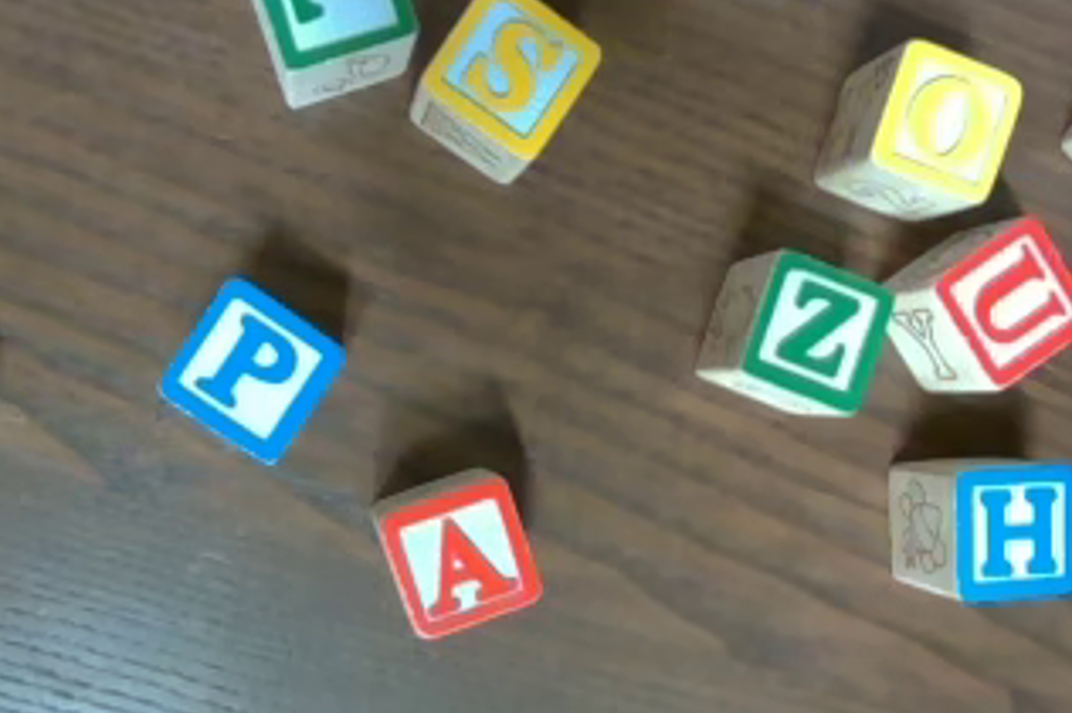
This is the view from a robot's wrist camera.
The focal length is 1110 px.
the yellow-topped block at (917, 140) grasp width:
1.5 inches
camera-to-yellow-topped block at (917, 140) distance:
9.7 inches
